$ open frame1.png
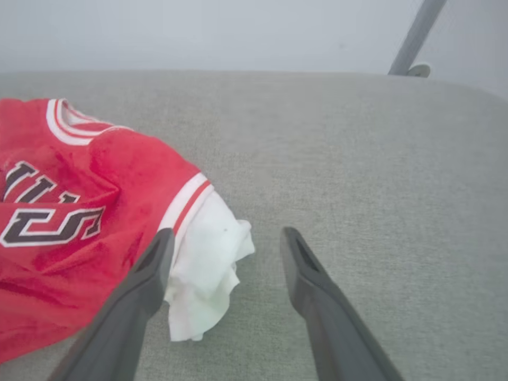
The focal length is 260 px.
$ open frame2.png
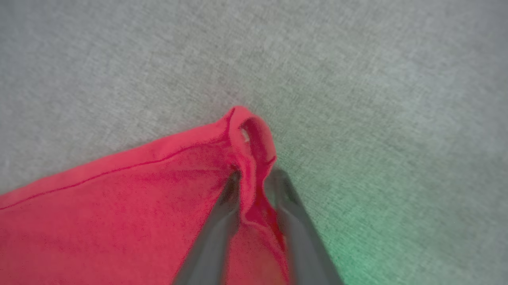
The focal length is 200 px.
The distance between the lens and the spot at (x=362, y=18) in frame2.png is 9.5 cm.
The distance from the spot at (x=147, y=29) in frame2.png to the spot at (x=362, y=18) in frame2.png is 11.1 cm.
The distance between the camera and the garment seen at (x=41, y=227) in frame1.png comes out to 14.9 cm.
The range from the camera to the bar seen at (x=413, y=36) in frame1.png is 48.8 cm.
